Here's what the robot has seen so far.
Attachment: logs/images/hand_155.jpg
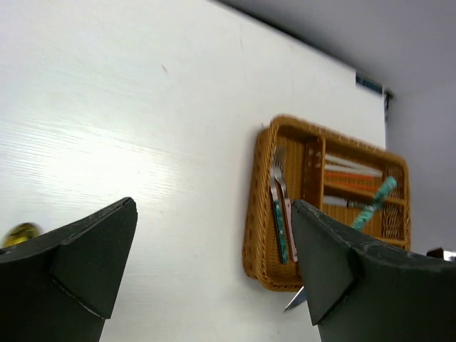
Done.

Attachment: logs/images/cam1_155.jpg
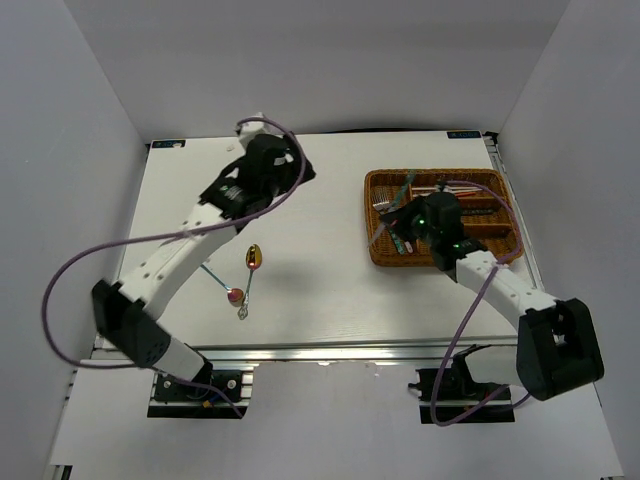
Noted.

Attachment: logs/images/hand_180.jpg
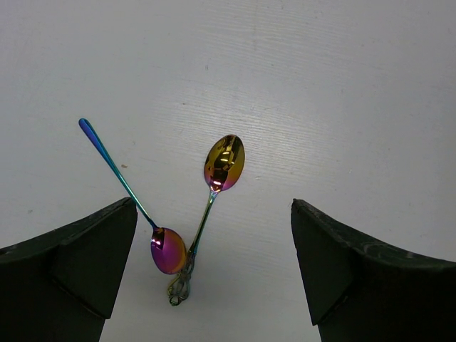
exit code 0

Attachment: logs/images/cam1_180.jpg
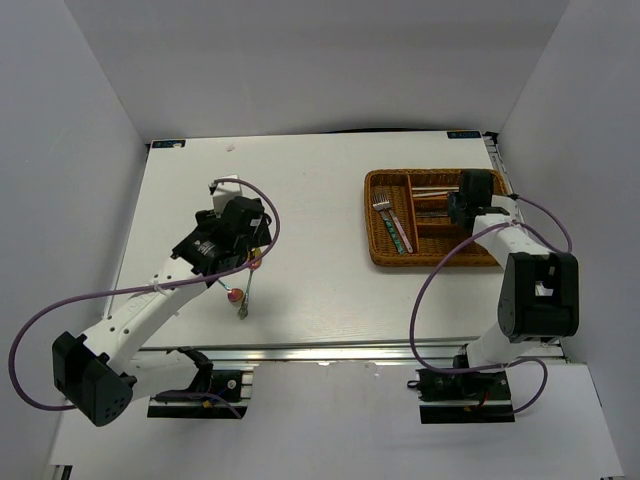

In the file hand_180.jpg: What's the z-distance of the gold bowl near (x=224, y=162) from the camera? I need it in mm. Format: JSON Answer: {"answer_mm": 303}
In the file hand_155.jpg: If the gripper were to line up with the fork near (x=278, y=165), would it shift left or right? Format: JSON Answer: {"answer": "right"}
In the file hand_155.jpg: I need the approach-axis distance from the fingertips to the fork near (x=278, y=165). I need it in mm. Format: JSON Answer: {"answer_mm": 263}
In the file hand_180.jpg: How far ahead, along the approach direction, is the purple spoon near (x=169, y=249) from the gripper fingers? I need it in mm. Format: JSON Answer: {"answer_mm": 46}
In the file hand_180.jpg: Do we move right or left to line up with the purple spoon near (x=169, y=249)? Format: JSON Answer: {"answer": "left"}
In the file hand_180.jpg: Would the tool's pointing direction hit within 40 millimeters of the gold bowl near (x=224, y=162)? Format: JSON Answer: {"answer": false}
